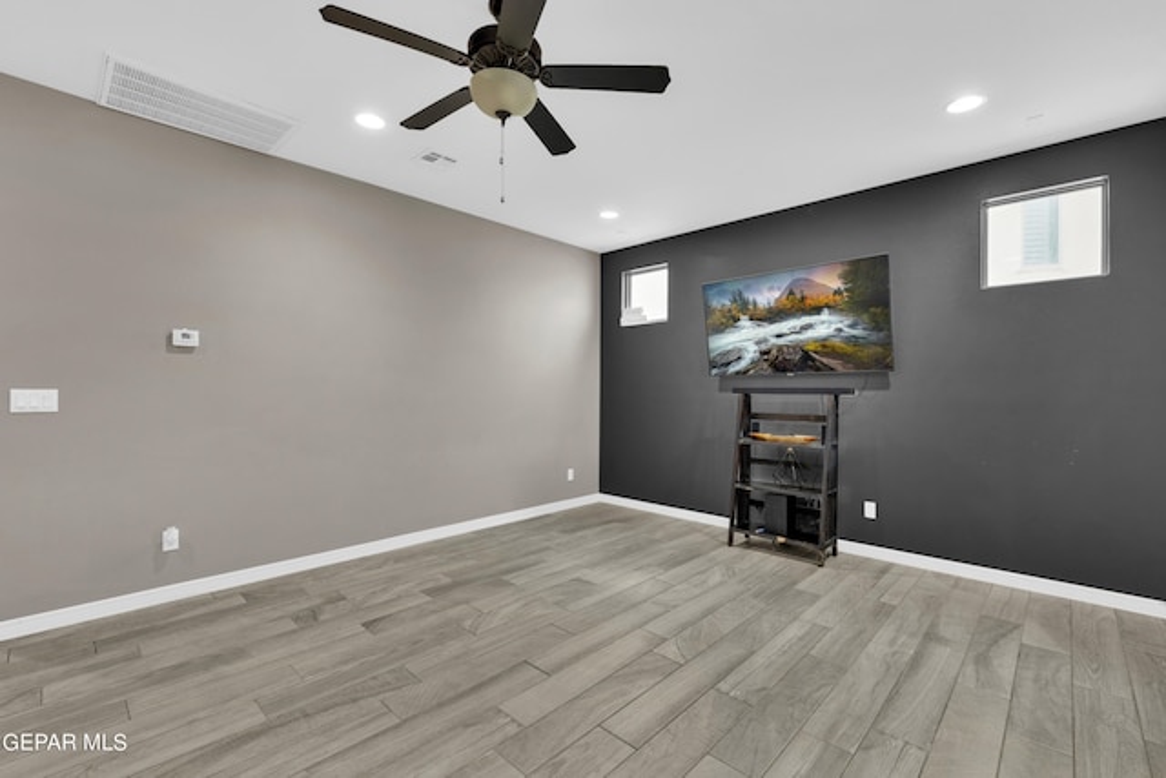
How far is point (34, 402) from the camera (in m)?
2.654
